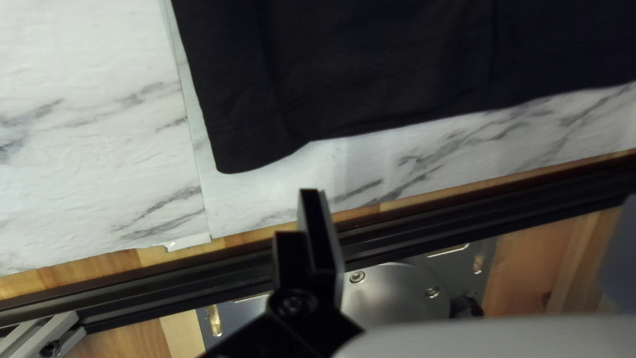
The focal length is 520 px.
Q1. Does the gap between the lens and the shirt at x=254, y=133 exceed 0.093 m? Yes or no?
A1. Yes

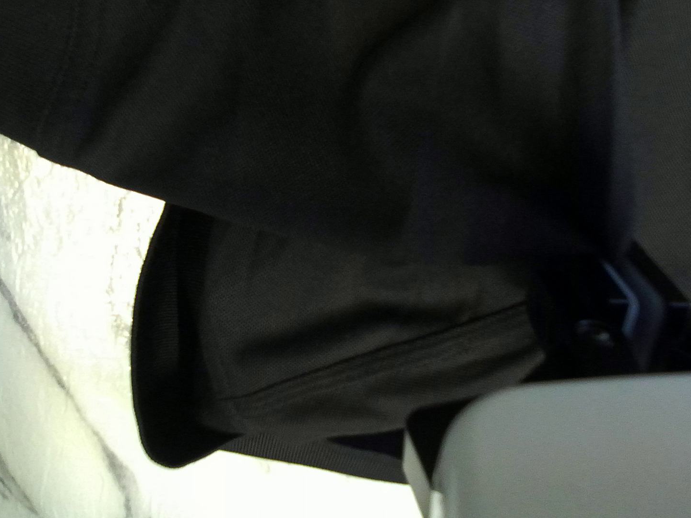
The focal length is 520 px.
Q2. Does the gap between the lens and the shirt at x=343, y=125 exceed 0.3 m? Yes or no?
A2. No

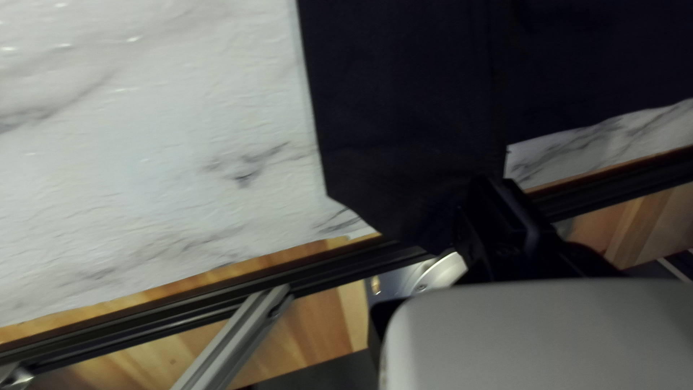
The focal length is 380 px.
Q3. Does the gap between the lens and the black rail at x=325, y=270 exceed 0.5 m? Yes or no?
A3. No

